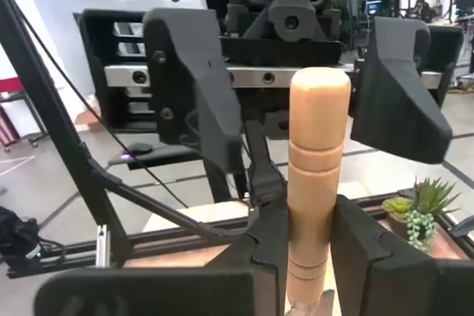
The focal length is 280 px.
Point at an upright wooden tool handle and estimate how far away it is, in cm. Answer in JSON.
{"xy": [318, 158], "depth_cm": 8.1}
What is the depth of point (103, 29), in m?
0.13
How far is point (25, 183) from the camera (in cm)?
354.6
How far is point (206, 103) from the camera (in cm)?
8.5
